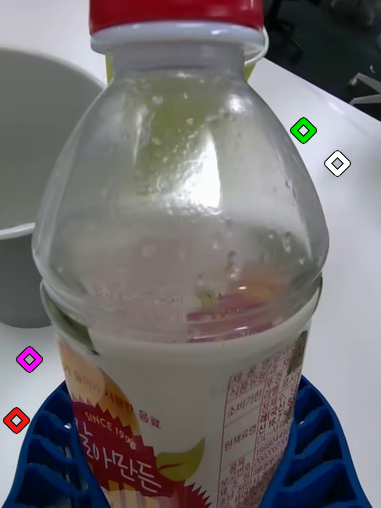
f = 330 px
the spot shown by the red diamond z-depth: 340 mm
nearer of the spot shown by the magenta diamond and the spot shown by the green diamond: the spot shown by the magenta diamond
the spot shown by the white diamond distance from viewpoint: 703 mm
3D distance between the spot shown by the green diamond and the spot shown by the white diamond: 107 mm
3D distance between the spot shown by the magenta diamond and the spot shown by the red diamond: 64 mm
